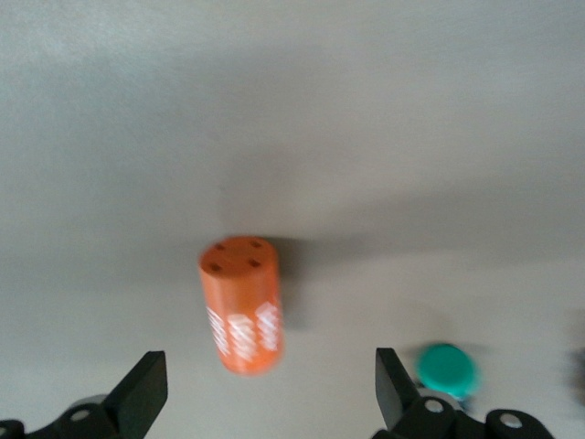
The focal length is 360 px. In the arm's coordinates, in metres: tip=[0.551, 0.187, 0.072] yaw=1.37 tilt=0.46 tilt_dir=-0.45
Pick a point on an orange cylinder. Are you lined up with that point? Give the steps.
Orange cylinder: pixel (239, 267)
Spot straight below the gripper: (293, 259)
Error right in the image ~ -0.027 m
Error up in the image ~ 0.013 m (measured parallel to the ground, though from here the point appears below the landing spot)
Image right, in the arm's axes = (cos(yaw), sin(yaw)) = (cos(1.37), sin(1.37)) = (0.199, 0.980)
Image up, in the arm's axes = (-sin(yaw), cos(yaw)) = (-0.980, 0.199)
Move = error right * image right + error up * image up = -0.027 * (0.199, 0.980) + 0.013 * (-0.980, 0.199) = (-0.018, -0.024) m
New position = tip + move = (0.551, 0.187) + (-0.018, -0.024) = (0.533, 0.163) m
Length of the move = sqrt((-0.018)**2 + (-0.024)**2) = 0.030 m
Lined up (within 0.02 m)? 0.030 >= 0.02, so no
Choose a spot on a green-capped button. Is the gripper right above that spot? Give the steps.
Green-capped button: pixel (445, 369)
Spot straight below the gripper: (293, 259)
Error right in the image ~ 0.106 m
Error up in the image ~ -0.072 m
Image right, in the arm's axes = (cos(yaw), sin(yaw)) = (cos(1.37), sin(1.37)) = (0.199, 0.980)
Image up, in the arm's axes = (-sin(yaw), cos(yaw)) = (-0.980, 0.199)
Move = error right * image right + error up * image up = 0.106 * (0.199, 0.980) + (-0.072) * (-0.980, 0.199) = (0.092, 0.090) m
New position = tip + move = (0.551, 0.187) + (0.092, 0.090) = (0.643, 0.277) m
Length of the move = sqrt(0.092**2 + 0.090**2) = 0.129 m
Lined up (within 0.02 m)? 0.129 >= 0.02, so no
